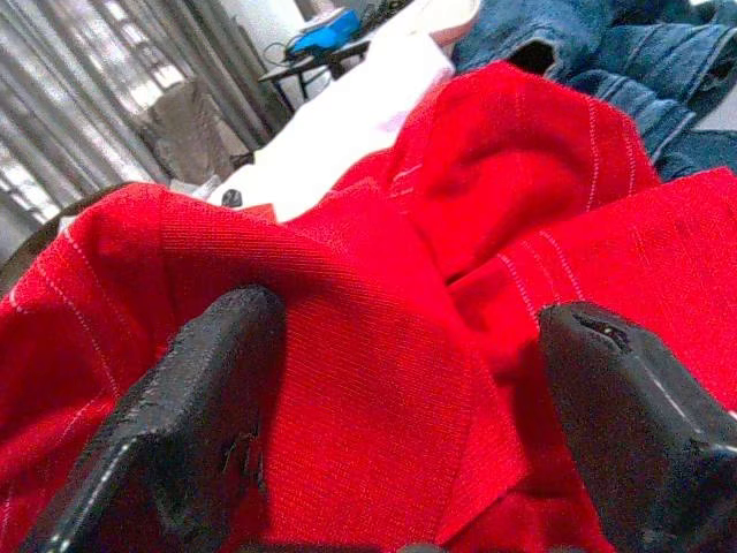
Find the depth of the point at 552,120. around 130 mm
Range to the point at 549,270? around 115 mm
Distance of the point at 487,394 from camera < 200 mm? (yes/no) yes
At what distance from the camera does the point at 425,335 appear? around 102 mm
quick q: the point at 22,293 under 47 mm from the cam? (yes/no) no
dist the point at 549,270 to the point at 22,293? around 116 mm
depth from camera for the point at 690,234 around 113 mm
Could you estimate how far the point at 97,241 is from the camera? around 94 mm
